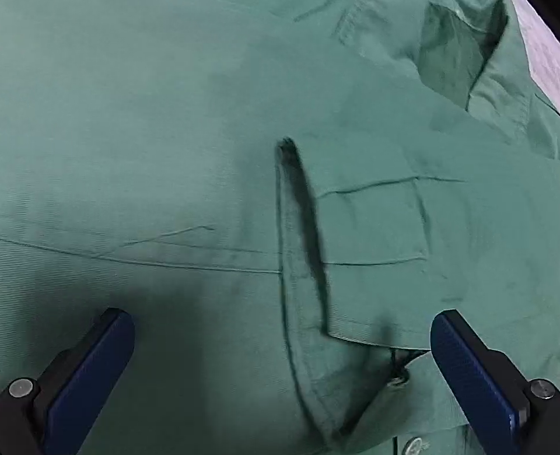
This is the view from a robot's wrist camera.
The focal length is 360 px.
please estimate depth for the green shirt located at (160,159)
A. 12 cm
B. 7 cm
C. 20 cm
D. 34 cm
=> A
please estimate depth for the spot at (525,199)
A. 9 cm
B. 41 cm
C. 20 cm
=> C
please estimate depth for the spot at (535,336)
A. 27 cm
B. 19 cm
=> B
please estimate depth for the spot at (123,11)
A. 12 cm
B. 17 cm
=> A
please estimate depth for the spot at (458,244)
A. 10 cm
B. 17 cm
=> B
please estimate depth for the spot at (211,154)
A. 24 cm
B. 13 cm
=> B
